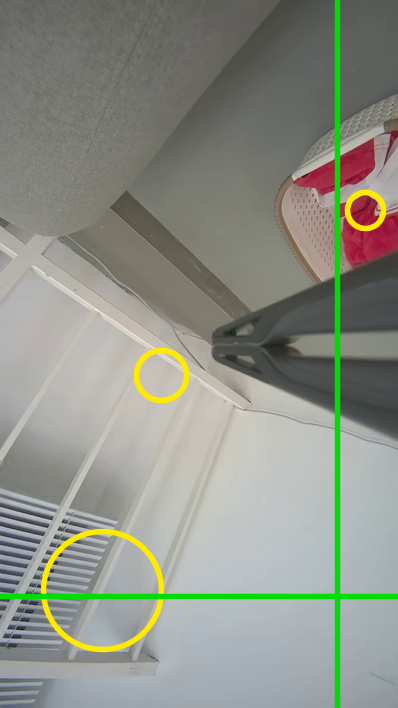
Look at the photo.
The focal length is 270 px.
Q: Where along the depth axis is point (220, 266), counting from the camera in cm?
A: Looks like 75.8 centimetres.
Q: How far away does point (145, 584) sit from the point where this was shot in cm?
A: Roughly 82.0 centimetres.
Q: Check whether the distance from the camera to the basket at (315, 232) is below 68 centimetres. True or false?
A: true
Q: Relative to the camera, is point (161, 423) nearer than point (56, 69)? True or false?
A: false
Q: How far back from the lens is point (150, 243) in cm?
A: Looks like 68.8 centimetres.
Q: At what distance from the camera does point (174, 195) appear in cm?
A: That's 61.1 centimetres.
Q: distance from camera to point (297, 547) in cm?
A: It's about 83.8 centimetres away.
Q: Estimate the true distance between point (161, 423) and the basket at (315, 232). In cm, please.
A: Estimated: 84.5 centimetres.
